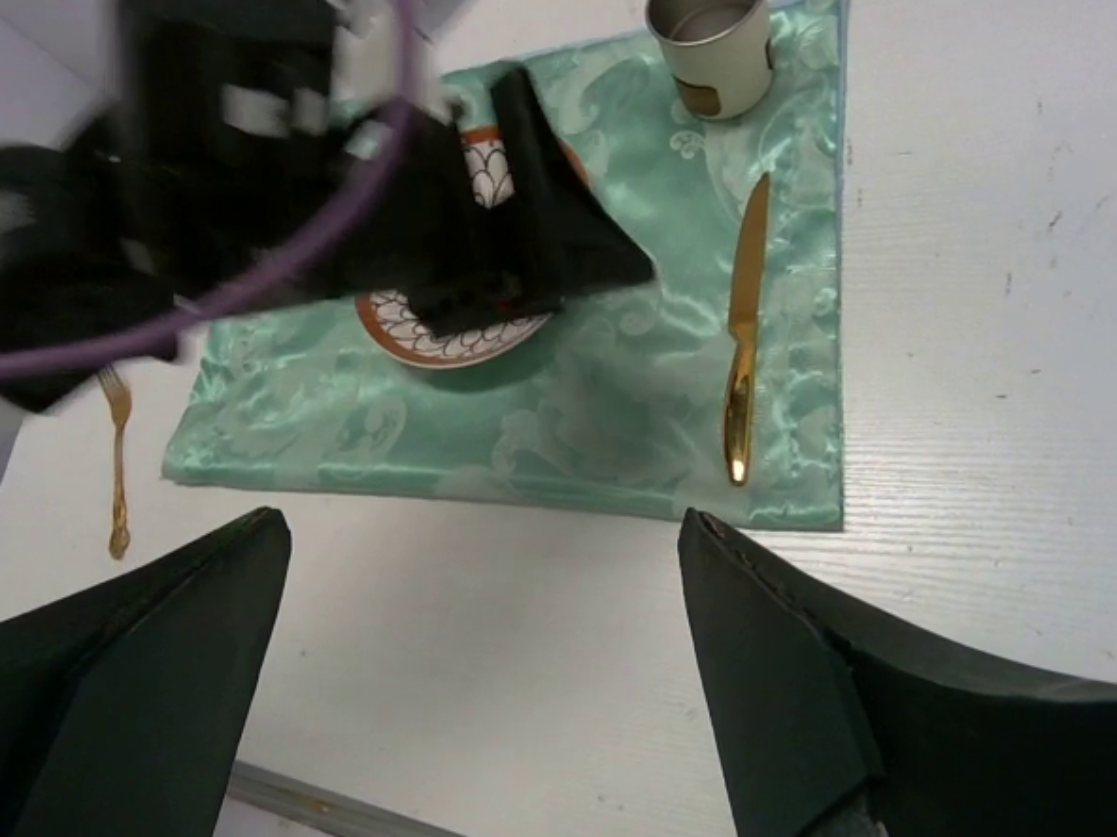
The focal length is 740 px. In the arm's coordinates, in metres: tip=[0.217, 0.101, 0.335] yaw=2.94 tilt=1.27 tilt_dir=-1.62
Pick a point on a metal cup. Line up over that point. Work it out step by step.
Metal cup: at (710, 38)
Going straight down, the gripper lands at: (748, 645)
Error right in the picture ≈ 0.028 m, after correcting for the viewing angle (in raw pixels, the point is left of the landing spot)
Error up in the picture ≈ 0.364 m
Picture right, in the arm's axes = (cos(yaw), sin(yaw)) = (cos(2.94), sin(2.94)) = (-0.980, 0.200)
Picture up, in the arm's axes = (-sin(yaw), cos(yaw)) = (-0.200, -0.980)
Move = error right * picture right + error up * picture up = 0.028 * (-0.980, 0.200) + 0.364 * (-0.200, -0.980) = (-0.100, -0.351) m
Goal = tip + move = (0.217, 0.101) + (-0.100, -0.351) = (0.117, -0.250) m
Length of the move = sqrt((-0.100)^2 + (-0.351)^2) = 0.365 m
Already lined up (within 0.02 m)? 0.365 >= 0.02, so no
